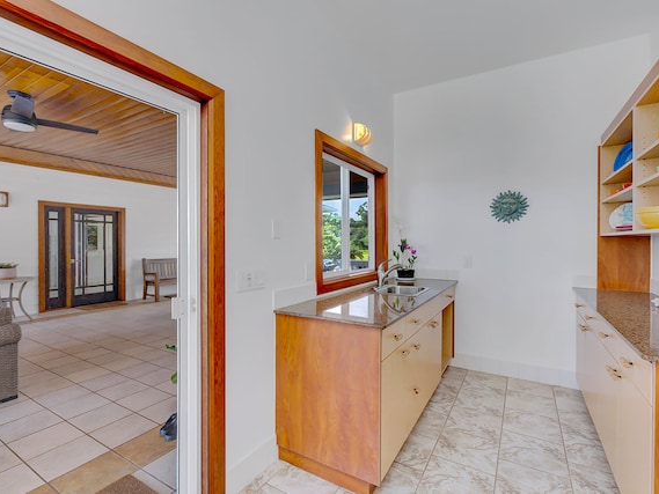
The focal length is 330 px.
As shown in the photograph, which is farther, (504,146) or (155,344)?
(155,344)

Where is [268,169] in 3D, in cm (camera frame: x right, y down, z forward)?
(-36, -45, 189)

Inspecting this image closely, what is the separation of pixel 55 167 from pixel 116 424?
3688mm

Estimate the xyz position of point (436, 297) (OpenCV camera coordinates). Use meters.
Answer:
(0.82, 0.39, 2.53)

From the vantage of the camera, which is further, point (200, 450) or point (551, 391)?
point (551, 391)

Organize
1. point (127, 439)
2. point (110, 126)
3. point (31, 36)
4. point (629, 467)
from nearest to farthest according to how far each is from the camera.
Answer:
point (31, 36) < point (629, 467) < point (127, 439) < point (110, 126)

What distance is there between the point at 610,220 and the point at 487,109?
147 cm

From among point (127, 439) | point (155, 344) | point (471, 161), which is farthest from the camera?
point (155, 344)

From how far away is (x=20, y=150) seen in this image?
343cm

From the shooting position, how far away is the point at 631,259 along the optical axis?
2631 millimetres

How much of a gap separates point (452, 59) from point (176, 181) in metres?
2.72

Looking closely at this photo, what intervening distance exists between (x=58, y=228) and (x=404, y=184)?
4343 mm

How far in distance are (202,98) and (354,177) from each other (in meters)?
2.01

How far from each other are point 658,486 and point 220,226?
191 cm

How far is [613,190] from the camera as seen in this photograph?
267 centimetres

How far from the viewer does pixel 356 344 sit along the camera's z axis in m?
1.66

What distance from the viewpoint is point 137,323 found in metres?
4.66

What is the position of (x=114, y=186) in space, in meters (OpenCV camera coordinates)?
(-3.42, -0.96, 5.16)

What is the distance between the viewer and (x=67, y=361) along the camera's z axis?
339 centimetres

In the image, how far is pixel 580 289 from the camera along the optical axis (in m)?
2.71

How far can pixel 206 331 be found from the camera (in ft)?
5.01

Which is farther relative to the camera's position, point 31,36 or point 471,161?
point 471,161

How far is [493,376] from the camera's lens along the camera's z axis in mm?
3128
